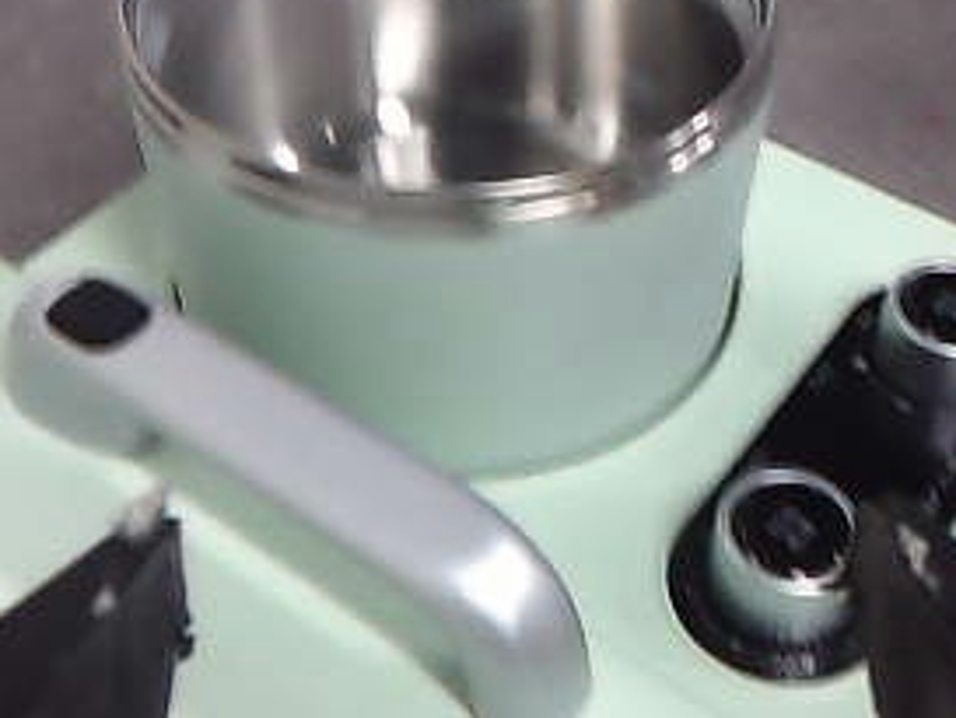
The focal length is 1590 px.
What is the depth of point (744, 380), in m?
0.411
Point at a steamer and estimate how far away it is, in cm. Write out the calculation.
Pixel: (428, 281)
Edge pixels: (141, 134), (761, 134)
Span in pixels = 761 - 141 = 620 px
Actual span: about 14.0 cm
Depth = focal length * actual span / span in pixels = 1590 * 14.0 / 620 = 35.9 cm
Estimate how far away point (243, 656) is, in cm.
30.7
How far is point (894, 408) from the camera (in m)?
0.401
